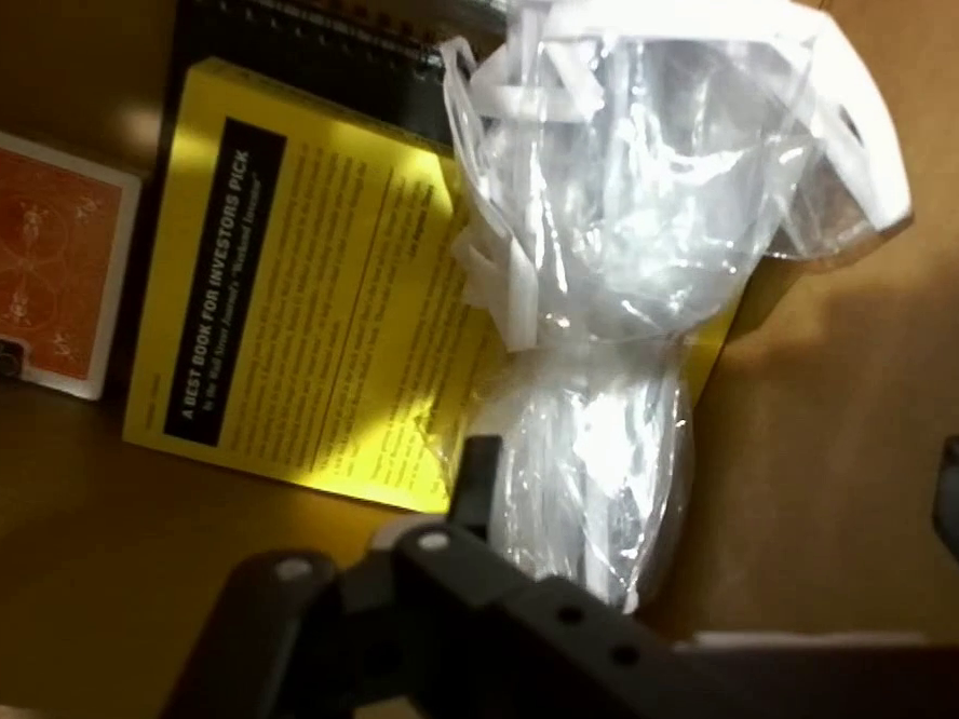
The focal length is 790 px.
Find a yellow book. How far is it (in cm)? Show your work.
Position in the image: (312, 302)
Edges: (288, 482), (369, 120)
Size in pixels = sqrt((369 - 288)^2 + (482 - 120)^2) = 371 px
Actual size: about 14.4 cm
Depth = focal length * actual size / size in pixels = 790 * 14.4 / 371 = 30.7 cm
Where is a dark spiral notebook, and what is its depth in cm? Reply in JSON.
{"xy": [312, 65], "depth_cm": 28.9}
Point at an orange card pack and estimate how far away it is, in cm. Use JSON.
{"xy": [29, 259], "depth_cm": 29.3}
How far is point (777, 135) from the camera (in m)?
0.211
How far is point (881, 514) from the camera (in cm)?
21.0
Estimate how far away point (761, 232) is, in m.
0.226
